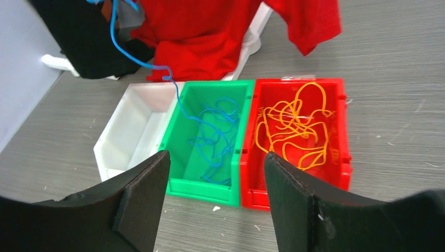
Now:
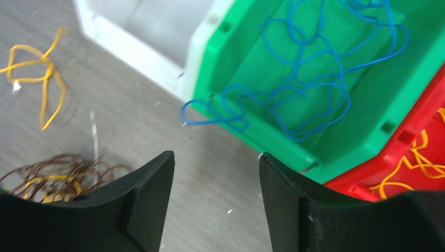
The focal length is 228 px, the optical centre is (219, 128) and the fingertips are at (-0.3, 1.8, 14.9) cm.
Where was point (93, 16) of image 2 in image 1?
[106, 170]
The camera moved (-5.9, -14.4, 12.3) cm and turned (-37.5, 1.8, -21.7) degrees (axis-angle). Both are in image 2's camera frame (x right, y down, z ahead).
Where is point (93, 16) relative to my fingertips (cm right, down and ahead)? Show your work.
In image 1: (106, 170)
Lens distortion: small
Corrected for the turn = (106, 170) rotated by (37.5, -1.8, 21.7) degrees = (99, -45)
Parallax in y = -45 - 16 = -61 px
Pixels from centre = -45 - 128 = -173 px
Depth = (focal length * move down - pixels from centre * move ahead) / parallax = (228 * (-14.4) - (-173) * 12.3) / (-61) = (-3283.2 - (-2127.9)) / (-61) = -1155.3 / (-61) = 18.9 cm
Right of the camera: about -10.7 cm
Down from the camera: about -9.5 cm
From the fingertips = (right, down, depth) - fingertips = (-10.7, -9.5, 18.9) - (-0.3, 1.8, 14.9) = (-10.4, -11.3, 4.0) cm
Between the fingers? no
